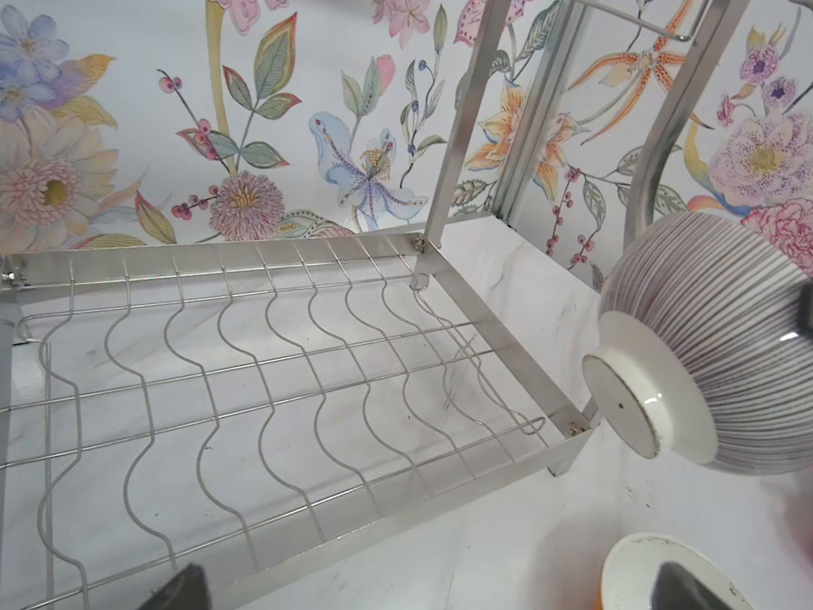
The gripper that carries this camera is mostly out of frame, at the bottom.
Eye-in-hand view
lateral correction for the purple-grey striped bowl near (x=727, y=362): right
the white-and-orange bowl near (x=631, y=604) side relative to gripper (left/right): right
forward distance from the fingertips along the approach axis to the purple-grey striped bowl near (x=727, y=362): 7.4cm
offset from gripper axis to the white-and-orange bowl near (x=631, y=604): 14.8cm right, 22.6cm down
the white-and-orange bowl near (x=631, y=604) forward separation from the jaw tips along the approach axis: 15.0cm
